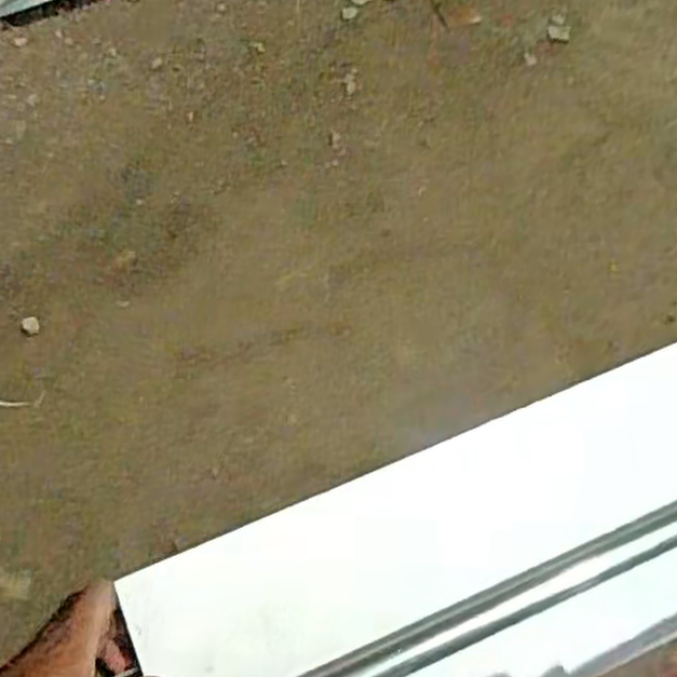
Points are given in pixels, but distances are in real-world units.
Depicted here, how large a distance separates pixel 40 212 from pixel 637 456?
1.683 ft

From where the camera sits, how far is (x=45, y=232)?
64.6cm

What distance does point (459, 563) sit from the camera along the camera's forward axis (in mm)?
565

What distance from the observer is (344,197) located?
0.712 meters

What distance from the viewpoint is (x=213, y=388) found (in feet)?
2.072

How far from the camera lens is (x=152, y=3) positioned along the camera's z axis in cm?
73.2

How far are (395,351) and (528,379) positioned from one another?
0.107 metres

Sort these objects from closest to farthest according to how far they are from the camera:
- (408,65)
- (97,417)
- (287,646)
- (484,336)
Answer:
(287,646) < (97,417) < (484,336) < (408,65)

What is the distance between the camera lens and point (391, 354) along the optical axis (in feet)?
2.175

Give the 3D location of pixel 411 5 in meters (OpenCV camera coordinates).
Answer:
(0.074, -0.348, 0.801)

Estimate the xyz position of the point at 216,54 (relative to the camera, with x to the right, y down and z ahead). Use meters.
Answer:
(-0.121, -0.279, 0.731)

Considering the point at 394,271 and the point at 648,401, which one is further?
the point at 394,271

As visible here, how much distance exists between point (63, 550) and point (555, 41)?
26.16 inches

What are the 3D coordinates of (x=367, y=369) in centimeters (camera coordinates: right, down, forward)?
(2.0, 2.3, 65.6)

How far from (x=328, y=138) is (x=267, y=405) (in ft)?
0.874

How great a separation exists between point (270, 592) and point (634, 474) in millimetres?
274

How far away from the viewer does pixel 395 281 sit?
27.20 inches

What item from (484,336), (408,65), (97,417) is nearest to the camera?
(97,417)

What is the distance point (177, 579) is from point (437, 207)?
39.1cm

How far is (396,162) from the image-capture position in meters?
0.733

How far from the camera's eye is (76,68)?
27.57 inches

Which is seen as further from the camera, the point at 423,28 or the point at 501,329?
the point at 423,28

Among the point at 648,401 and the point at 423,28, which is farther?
the point at 423,28
